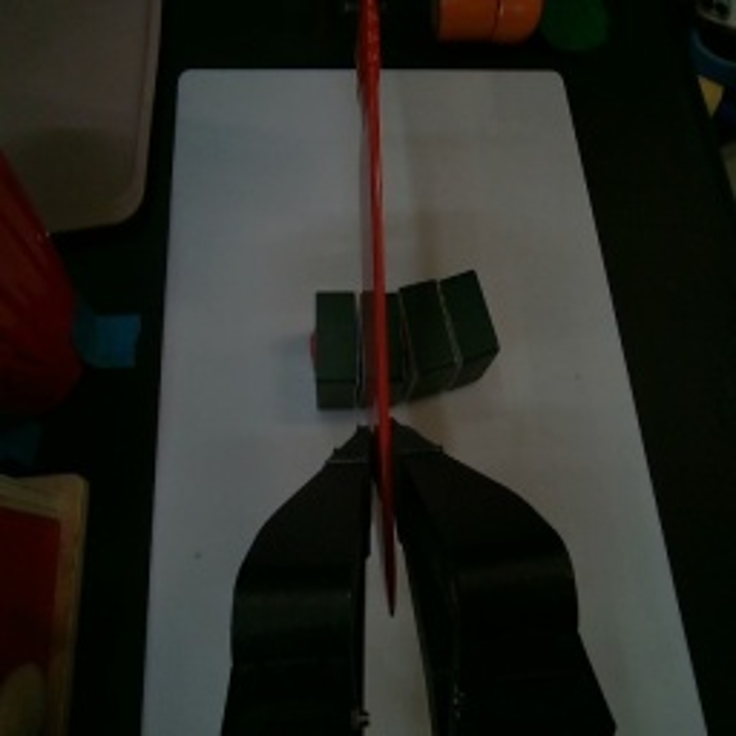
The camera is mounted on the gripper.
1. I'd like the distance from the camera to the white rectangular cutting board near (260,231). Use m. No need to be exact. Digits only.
0.24
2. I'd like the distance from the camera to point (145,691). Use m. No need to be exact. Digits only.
0.18
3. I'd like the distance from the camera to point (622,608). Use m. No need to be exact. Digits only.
0.19
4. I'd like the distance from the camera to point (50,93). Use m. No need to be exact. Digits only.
0.27
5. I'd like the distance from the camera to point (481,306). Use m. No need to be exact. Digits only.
0.20
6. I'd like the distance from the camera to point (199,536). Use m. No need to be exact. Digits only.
0.20
